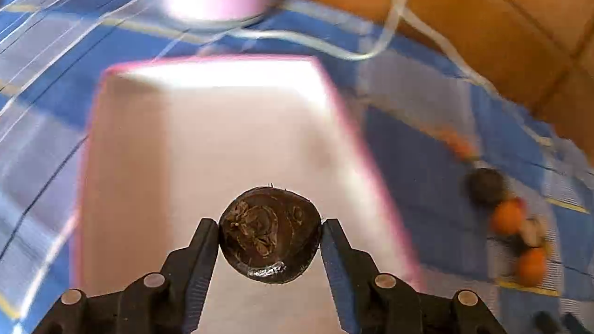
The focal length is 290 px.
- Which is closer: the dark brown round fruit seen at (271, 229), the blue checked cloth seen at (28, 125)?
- the dark brown round fruit
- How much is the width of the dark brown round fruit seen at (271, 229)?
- approx. 1.5 in
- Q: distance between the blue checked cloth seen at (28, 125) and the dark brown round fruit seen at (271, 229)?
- approx. 9.7 in
